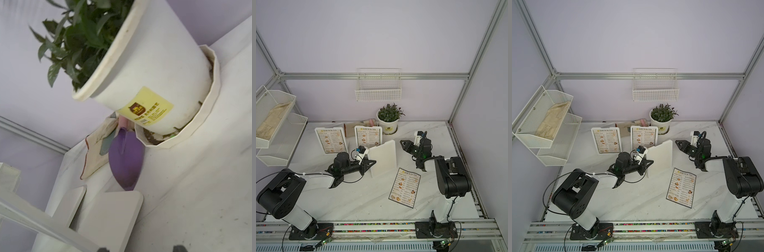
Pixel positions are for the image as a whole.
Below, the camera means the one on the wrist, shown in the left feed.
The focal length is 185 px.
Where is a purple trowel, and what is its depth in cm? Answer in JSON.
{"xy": [126, 158], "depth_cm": 32.1}
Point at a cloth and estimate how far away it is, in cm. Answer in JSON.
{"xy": [98, 149], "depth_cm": 48.1}
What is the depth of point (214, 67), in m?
0.235
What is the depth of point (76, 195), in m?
0.485
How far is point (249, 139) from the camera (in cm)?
18.7
